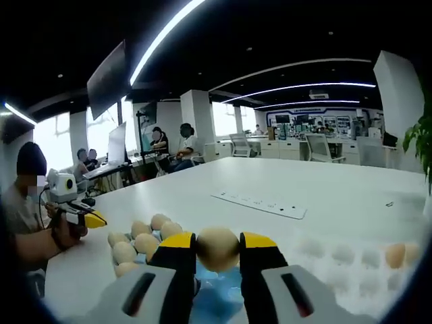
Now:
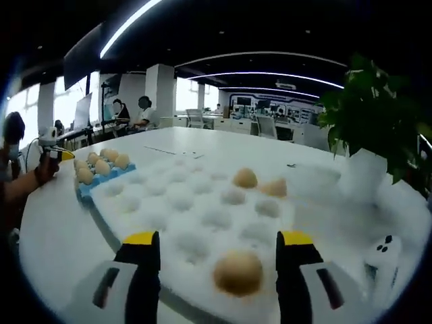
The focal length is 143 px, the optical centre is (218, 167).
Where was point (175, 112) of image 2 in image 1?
[216, 137]
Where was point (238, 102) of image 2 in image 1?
[277, 121]
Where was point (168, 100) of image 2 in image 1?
[207, 125]
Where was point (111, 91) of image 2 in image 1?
[147, 120]
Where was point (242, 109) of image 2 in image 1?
[282, 127]
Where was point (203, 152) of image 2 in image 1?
[301, 203]
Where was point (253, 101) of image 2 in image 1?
[290, 117]
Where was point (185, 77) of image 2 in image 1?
[220, 101]
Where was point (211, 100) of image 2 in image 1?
[249, 121]
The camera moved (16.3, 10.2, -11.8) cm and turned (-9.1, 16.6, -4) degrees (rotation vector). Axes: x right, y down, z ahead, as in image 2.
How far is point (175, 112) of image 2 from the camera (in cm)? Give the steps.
Same point in image 1: (216, 137)
Lens distortion: too large to triangulate
Estimated depth ≈ 471.7 cm
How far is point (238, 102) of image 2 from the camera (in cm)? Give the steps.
Same point in image 1: (277, 121)
Lens distortion: too large to triangulate
Estimated depth ≈ 531.9 cm
